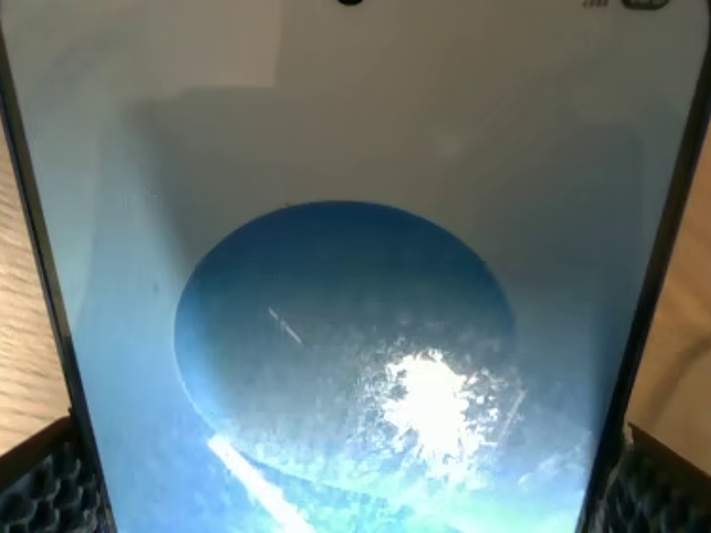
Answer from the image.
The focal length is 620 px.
Q1. Is the separation between the phone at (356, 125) and the tool tip below 30 mm?
A1. No.

